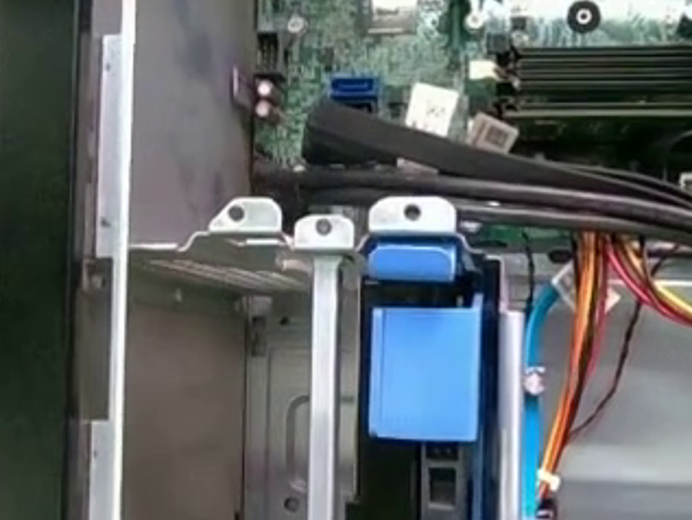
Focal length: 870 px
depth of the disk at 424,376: 6.6 inches
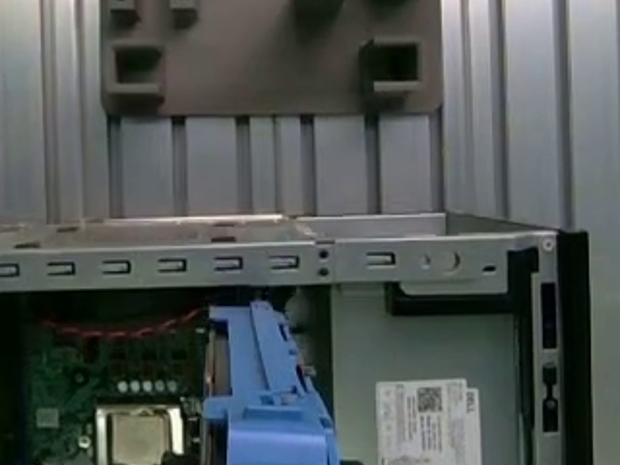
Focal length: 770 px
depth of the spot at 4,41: 17.6 inches
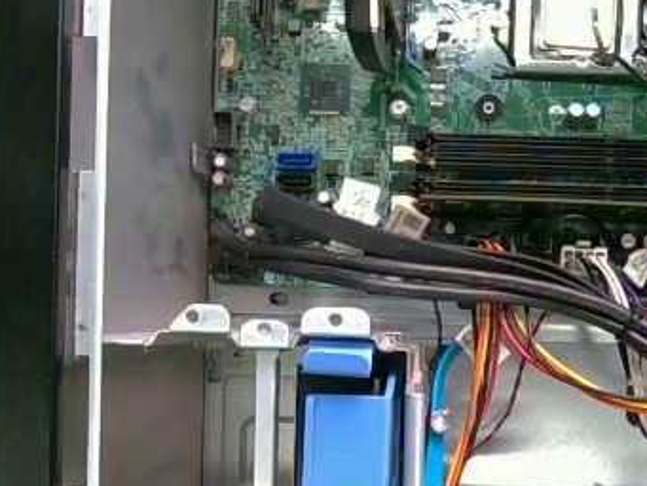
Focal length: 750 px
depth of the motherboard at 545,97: 12.7 inches
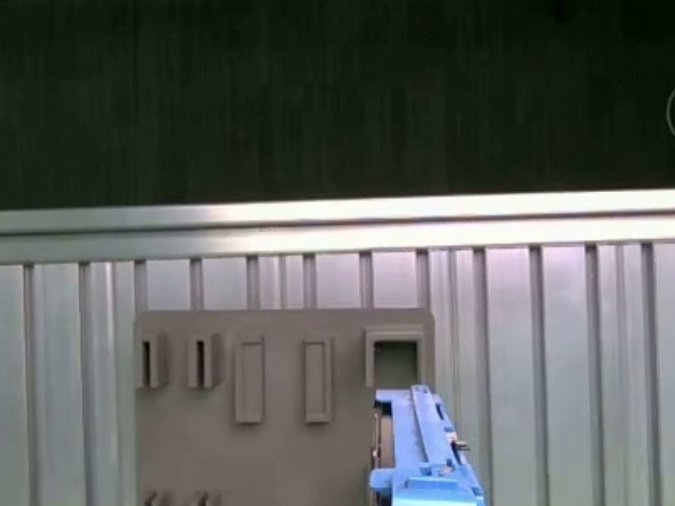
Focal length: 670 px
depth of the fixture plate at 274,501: 17.9 inches
